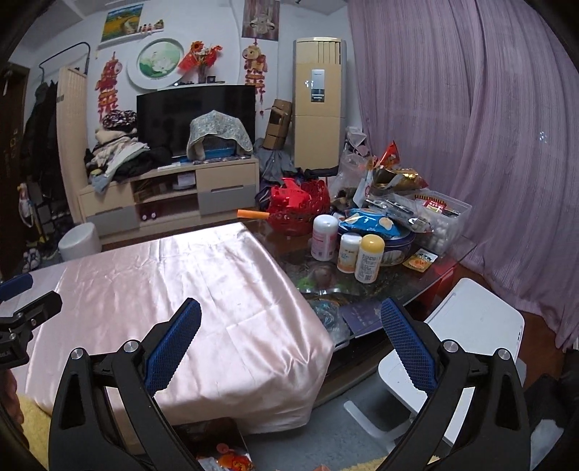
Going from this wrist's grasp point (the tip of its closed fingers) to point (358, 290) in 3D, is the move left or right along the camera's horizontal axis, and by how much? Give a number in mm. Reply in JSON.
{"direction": "right", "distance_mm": 146}

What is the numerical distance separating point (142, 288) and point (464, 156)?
1705mm

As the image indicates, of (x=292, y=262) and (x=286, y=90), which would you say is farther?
(x=286, y=90)

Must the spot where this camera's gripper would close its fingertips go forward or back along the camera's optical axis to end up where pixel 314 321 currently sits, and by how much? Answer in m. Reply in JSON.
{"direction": "forward", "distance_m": 0.221}

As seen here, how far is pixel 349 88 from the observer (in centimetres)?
174.7

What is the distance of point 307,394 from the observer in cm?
31.0

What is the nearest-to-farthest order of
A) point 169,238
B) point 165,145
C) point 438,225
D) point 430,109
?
point 438,225
point 169,238
point 430,109
point 165,145

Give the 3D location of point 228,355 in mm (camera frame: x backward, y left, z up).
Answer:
(-296, 92, -180)

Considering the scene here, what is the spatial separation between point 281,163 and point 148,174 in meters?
1.076

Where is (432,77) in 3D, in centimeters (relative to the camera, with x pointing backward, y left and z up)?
(-105.6, -106.4, 118.3)

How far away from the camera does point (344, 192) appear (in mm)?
636

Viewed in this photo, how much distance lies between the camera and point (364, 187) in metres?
0.613

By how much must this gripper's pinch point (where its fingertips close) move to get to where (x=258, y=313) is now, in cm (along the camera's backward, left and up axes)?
(-25.1, 5.5, -9.9)

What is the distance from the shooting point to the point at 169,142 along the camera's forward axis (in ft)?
5.130

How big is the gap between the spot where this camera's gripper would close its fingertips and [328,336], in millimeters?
241

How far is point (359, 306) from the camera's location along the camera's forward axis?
0.410 metres

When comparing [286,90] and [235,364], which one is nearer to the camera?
[235,364]

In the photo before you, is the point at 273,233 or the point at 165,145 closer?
the point at 273,233

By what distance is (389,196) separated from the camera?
57.7 centimetres

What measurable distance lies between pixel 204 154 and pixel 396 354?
1.681 metres

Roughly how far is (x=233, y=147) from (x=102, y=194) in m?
1.095

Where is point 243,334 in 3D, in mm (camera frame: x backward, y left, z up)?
(-335, 74, -159)

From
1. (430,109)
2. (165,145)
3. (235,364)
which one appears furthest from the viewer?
(165,145)

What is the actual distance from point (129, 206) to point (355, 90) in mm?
2241

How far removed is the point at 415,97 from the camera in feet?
4.164

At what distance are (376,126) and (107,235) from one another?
96.39 inches

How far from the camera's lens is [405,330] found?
81 millimetres
